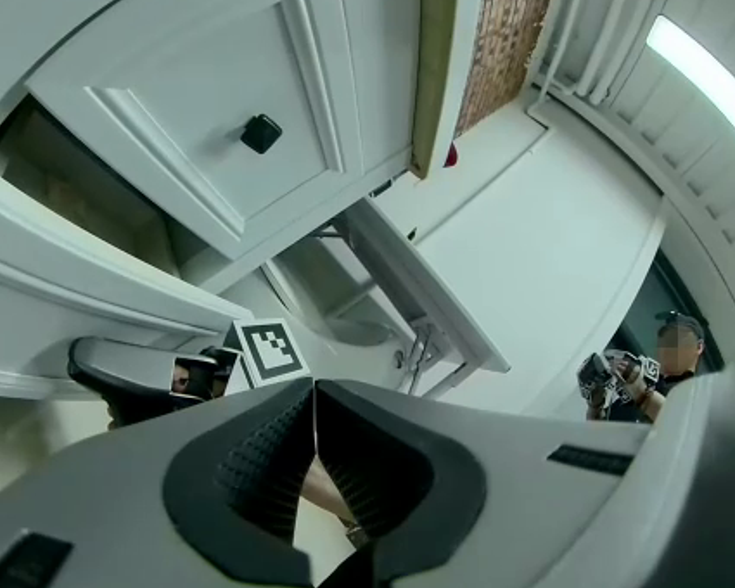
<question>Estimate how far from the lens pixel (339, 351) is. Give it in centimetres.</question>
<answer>65.1 centimetres</answer>
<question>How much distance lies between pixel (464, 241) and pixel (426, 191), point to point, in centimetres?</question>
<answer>34.0 centimetres</answer>
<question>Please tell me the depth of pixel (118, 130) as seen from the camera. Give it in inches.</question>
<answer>4.2 inches</answer>
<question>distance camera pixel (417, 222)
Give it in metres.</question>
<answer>1.325 metres</answer>
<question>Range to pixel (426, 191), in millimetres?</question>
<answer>1350 millimetres</answer>
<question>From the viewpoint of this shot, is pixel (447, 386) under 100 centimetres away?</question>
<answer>yes</answer>
